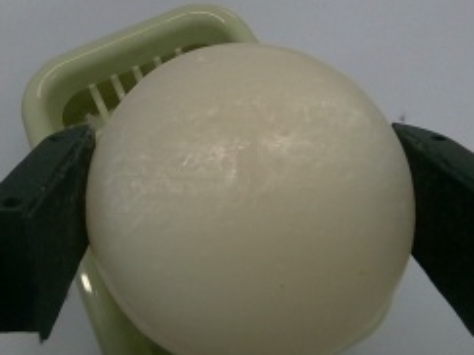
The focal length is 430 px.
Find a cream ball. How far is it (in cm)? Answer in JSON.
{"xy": [252, 207], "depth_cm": 7.1}
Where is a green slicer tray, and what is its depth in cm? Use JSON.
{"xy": [80, 84], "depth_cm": 15.4}
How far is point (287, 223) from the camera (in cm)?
7.1
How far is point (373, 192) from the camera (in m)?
0.075
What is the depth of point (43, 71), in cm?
14.7
